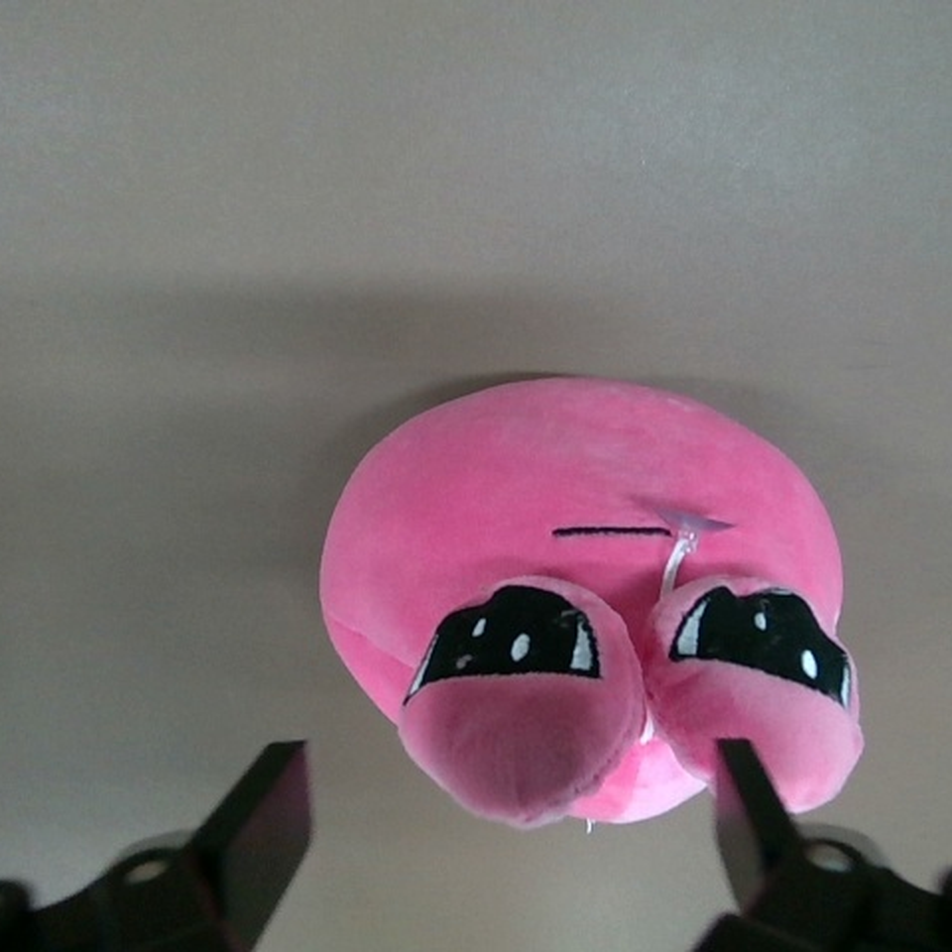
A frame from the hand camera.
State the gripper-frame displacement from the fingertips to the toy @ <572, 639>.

Along the gripper's own axes, the toy @ <572, 639> is offset from the fingertips by 1.3 centimetres to the right, 2.0 centimetres up and 1.9 centimetres forward.

